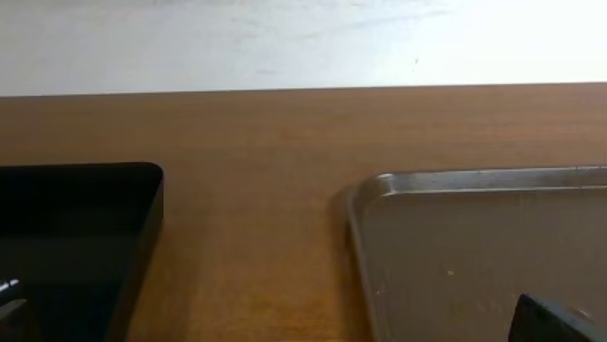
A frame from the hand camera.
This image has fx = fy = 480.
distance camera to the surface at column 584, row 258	35.1 cm
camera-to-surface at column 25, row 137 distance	52.4 cm
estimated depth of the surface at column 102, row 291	32.8 cm
